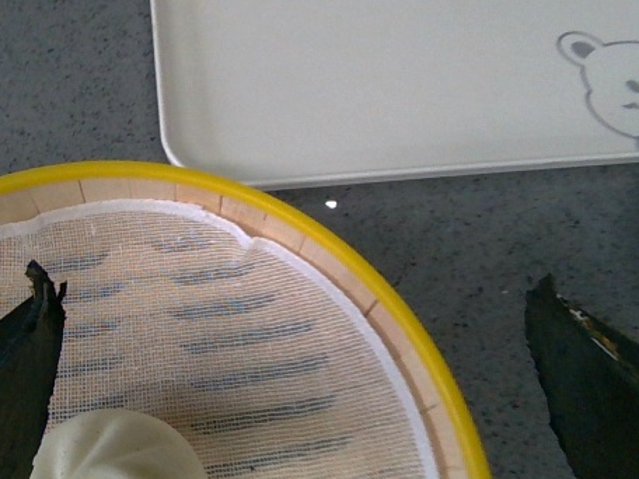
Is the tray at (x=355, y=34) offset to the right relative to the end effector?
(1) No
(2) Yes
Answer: 2
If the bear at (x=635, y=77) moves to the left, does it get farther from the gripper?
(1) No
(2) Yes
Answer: 1
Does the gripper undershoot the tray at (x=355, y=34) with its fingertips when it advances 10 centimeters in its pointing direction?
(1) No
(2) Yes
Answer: 2
